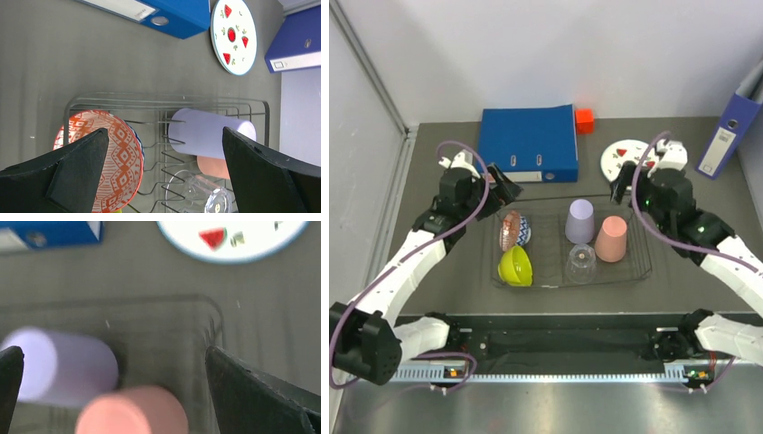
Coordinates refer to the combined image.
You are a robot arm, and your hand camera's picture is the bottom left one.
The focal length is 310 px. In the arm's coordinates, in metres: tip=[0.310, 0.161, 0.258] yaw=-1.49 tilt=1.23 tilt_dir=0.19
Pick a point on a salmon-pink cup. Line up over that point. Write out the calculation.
Salmon-pink cup: pixel (134, 433)
Spot straight below the gripper: (174, 392)
Gap right in the picture ≈ -0.012 m
Gap up in the picture ≈ -0.040 m
Picture right, in the arm's axes = (cos(yaw), sin(yaw)) = (cos(-1.49), sin(-1.49)) = (0.081, -0.997)
Picture up, in the arm's axes = (-sin(yaw), cos(yaw)) = (0.997, 0.081)
Move = gap right × picture right + gap up × picture up = -0.012 × (0.081, -0.997) + (-0.040) × (0.997, 0.081) = (-0.041, 0.009) m
Target = tip + move = (0.310, 0.161) + (-0.041, 0.009) = (0.269, 0.170) m
Length of the move = √((-0.041)² + 0.009²) = 0.042 m
Lined up before the move (within 0.02 m)? 0.042 ≥ 0.02, so no
